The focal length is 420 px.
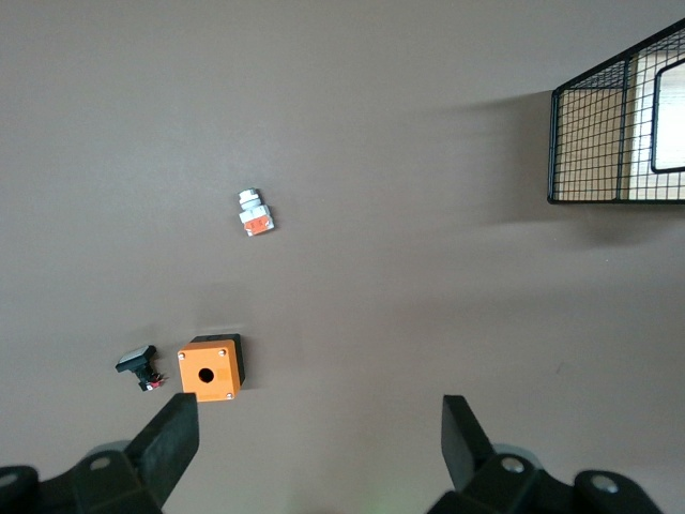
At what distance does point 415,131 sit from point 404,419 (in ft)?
1.429

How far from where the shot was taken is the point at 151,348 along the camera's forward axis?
0.630m

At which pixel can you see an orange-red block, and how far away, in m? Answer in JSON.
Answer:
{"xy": [255, 213], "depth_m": 0.576}

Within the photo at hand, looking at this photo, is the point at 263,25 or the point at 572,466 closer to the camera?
the point at 263,25

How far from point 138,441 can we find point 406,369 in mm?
552

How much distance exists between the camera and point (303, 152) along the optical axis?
590 millimetres

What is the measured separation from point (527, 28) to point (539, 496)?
63.1 centimetres

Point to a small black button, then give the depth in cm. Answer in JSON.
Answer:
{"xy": [139, 366], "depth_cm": 61.0}

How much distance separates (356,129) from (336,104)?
4.4cm

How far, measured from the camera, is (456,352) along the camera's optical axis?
24.85 inches

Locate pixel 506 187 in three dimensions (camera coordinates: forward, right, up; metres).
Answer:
(0.595, 0.231, 0.106)

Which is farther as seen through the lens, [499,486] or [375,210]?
[375,210]

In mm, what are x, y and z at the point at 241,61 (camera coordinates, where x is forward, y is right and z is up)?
(573, -145, 278)

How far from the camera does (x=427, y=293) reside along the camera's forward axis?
618 millimetres

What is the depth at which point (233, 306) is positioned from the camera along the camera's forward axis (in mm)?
625

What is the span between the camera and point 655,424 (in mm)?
645

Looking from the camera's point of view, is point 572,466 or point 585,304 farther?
point 572,466

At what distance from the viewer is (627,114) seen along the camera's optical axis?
430 mm

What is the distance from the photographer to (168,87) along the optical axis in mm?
578
